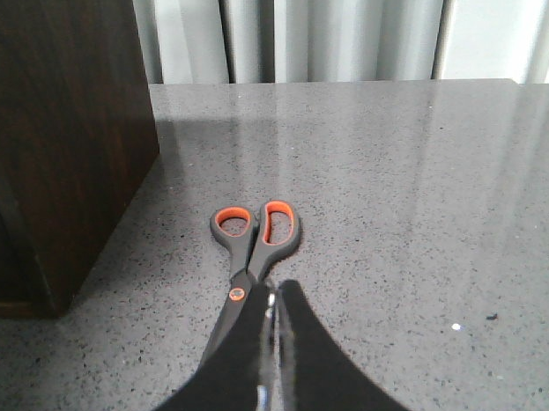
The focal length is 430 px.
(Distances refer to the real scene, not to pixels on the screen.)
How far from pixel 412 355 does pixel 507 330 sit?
0.068 metres

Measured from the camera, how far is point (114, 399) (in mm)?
248

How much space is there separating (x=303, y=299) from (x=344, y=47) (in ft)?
2.118

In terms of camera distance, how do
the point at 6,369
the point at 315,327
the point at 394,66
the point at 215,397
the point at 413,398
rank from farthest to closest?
the point at 394,66 → the point at 6,369 → the point at 413,398 → the point at 315,327 → the point at 215,397

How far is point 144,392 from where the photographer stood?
25.1 centimetres

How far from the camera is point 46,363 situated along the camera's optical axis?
0.877ft

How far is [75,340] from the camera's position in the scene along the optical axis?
282mm

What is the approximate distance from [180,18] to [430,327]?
575 mm

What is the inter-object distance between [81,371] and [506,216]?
354 mm

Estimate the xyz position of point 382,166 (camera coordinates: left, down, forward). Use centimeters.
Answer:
(-11.7, -4.2, 46.8)

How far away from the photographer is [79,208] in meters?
0.313

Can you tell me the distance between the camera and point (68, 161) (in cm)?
29.4

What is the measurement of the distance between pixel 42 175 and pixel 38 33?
8.4 cm

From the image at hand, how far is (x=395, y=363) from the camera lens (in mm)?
263

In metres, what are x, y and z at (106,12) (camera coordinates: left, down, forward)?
(0.134, -0.154, 0.344)

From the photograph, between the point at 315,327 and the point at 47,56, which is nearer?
the point at 315,327

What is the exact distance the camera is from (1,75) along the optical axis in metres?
0.227

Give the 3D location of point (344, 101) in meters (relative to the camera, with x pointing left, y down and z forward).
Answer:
(-0.103, -0.154, 0.636)

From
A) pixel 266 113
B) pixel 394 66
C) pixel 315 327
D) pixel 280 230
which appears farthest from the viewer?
pixel 394 66

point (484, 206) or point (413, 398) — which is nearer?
point (413, 398)

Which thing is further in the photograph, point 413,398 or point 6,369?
point 6,369

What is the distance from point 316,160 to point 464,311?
239mm

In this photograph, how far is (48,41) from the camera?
10.55 inches
